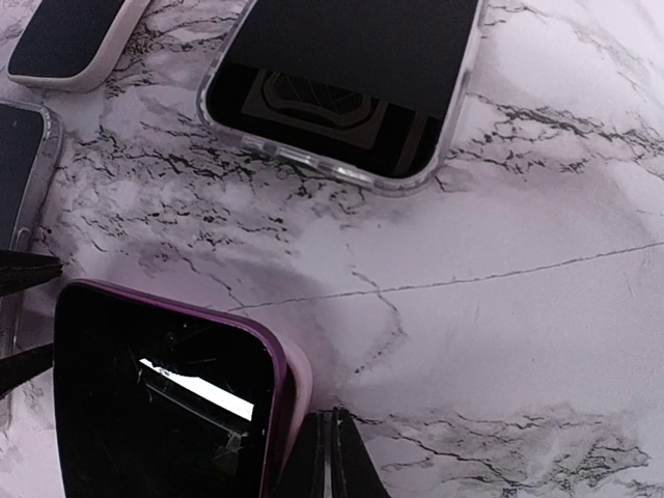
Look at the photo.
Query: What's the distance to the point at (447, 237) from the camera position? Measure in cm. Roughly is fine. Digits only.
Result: 10
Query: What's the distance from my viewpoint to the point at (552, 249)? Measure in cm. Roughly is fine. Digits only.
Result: 9
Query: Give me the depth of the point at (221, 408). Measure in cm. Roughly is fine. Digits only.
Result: 8
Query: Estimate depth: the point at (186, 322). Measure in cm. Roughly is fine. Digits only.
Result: 8
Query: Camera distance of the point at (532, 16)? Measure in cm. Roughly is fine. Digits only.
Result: 10
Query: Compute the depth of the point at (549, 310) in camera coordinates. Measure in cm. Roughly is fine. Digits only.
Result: 9
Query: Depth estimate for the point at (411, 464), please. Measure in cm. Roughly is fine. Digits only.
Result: 9
